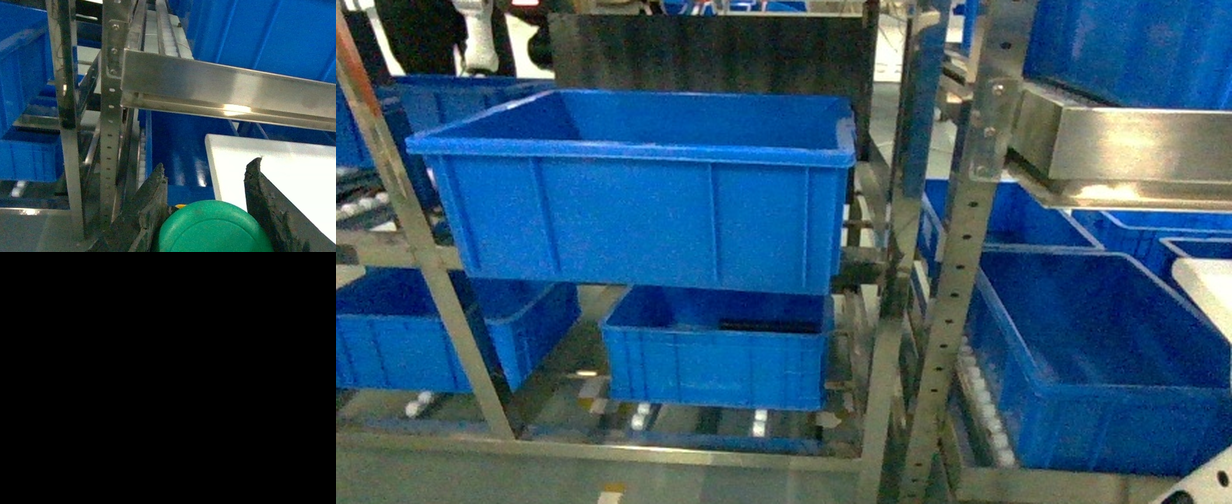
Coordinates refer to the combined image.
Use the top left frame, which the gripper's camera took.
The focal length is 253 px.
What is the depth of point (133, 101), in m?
0.44
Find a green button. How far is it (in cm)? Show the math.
Position in the image: (211, 235)
Endpoints: (159, 229), (263, 229)
Size in the image = 263 - 159 = 104 px
Actual size ≈ 3.1 cm
Depth = focal length × actual size / size in the image = 253 × 3.1 / 104 = 7.5 cm
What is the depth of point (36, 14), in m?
0.62
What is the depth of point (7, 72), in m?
0.43
